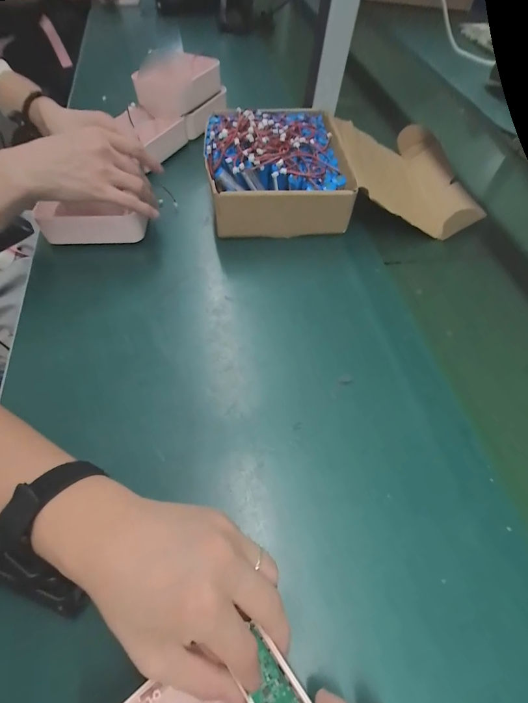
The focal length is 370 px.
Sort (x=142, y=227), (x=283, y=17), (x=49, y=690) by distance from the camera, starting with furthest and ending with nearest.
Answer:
1. (x=283, y=17)
2. (x=142, y=227)
3. (x=49, y=690)

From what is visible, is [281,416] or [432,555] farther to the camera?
[281,416]

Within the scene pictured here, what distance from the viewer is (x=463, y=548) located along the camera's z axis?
0.290 meters

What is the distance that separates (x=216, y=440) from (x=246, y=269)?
23.6 cm

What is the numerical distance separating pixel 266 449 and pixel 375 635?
155mm

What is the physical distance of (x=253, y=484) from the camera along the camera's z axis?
320 mm

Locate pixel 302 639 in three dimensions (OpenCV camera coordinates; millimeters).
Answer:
(27, 203, 258)

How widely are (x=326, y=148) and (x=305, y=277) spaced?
187 millimetres

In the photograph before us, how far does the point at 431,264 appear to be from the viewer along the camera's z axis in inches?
19.89

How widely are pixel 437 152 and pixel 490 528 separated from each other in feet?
1.875

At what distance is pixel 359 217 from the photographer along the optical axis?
0.485 m

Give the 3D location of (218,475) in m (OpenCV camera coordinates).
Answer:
(-0.040, 0.109, 0.323)

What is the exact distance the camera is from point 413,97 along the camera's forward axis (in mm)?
919

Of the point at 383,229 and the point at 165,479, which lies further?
the point at 383,229

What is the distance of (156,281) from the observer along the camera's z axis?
18.42 inches

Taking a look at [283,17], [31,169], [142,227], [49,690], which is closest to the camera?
[49,690]

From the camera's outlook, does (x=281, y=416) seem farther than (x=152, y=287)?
No

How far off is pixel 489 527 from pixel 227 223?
422 mm

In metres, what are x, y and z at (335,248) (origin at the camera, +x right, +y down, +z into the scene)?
(0.094, -0.137, 0.485)

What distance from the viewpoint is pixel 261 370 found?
0.380 meters

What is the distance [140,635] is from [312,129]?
57.4 cm

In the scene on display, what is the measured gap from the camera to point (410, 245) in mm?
518

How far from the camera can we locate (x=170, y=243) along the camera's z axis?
19.00 inches
